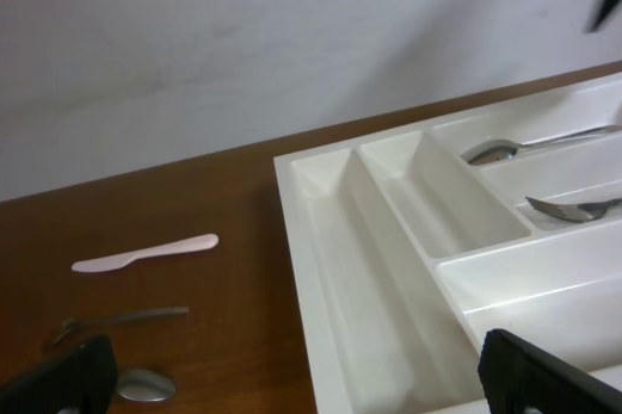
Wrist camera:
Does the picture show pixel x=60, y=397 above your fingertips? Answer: No.
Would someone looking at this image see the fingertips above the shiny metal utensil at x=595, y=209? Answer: No.
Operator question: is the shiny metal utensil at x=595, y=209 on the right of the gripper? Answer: yes
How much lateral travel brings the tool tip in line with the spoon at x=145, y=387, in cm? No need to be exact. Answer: Roughly 11 centimeters to the left.
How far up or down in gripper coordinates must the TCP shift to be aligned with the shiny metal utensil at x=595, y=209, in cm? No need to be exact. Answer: Shift 7 centimeters down.
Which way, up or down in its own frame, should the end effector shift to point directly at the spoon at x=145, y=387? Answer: The gripper should go down.
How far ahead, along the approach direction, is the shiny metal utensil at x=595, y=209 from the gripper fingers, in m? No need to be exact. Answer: 0.24 meters ahead.
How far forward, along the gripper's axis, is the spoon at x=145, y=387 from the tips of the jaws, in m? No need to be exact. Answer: Approx. 0.13 meters.
